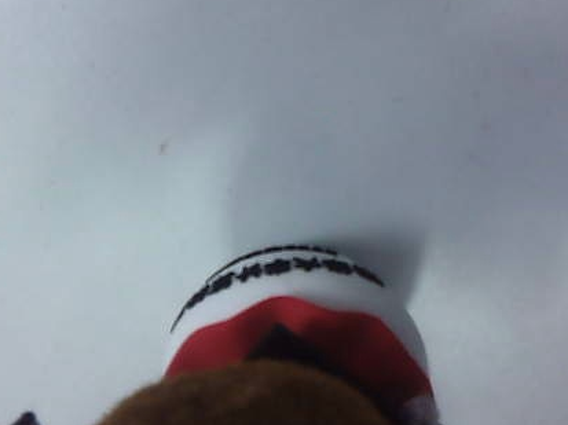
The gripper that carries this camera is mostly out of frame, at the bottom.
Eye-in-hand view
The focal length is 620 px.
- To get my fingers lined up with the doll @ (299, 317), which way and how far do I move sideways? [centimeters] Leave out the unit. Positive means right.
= 1.2
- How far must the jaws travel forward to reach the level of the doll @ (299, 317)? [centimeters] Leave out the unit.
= 2.4
